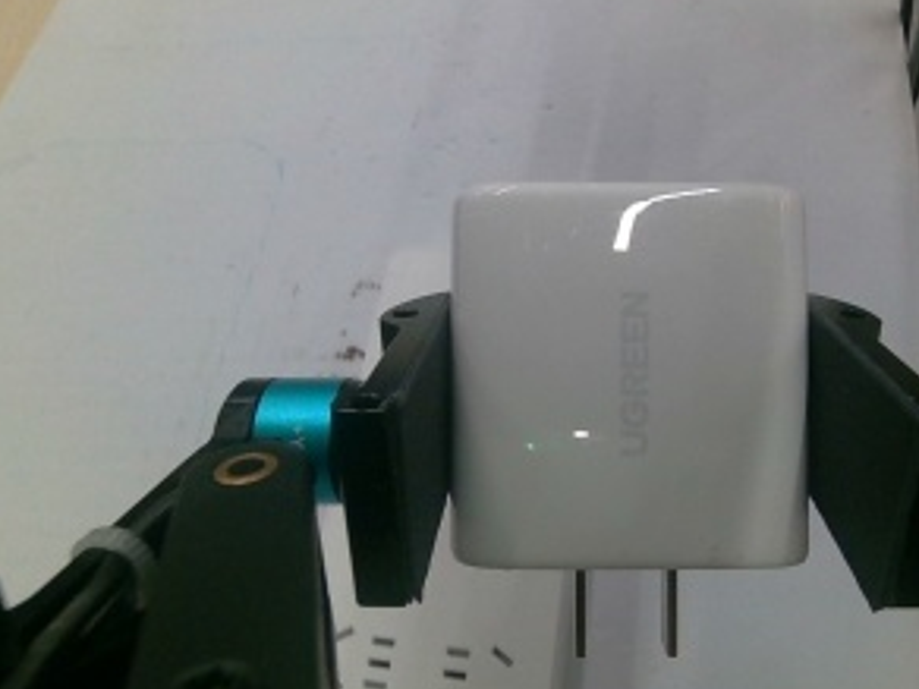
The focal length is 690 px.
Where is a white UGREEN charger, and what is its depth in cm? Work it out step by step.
Position in the image: (631, 284)
Edges: (631, 187), (631, 567)
Size in the image = 567 - 187 = 380 px
Real size ≈ 5.1 cm
Depth = focal length · real size / size in the image = 690 · 5.1 / 380 = 9.3 cm
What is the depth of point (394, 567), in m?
0.079
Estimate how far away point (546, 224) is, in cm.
9.1
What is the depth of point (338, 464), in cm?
7.5
